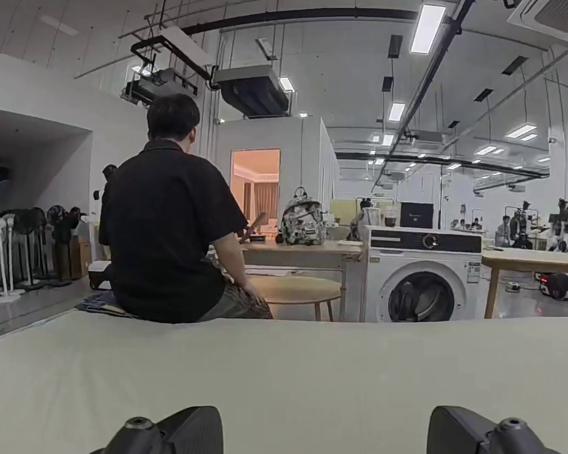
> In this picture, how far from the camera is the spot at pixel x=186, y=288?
About 3.0 feet from the camera.
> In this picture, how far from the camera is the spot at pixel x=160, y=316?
About 2.9 feet from the camera.
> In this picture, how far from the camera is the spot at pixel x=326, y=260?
About 5.3 feet from the camera.
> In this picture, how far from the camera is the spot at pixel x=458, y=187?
About 24.0 feet from the camera.
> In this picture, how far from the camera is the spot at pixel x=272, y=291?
About 6.0 feet from the camera.
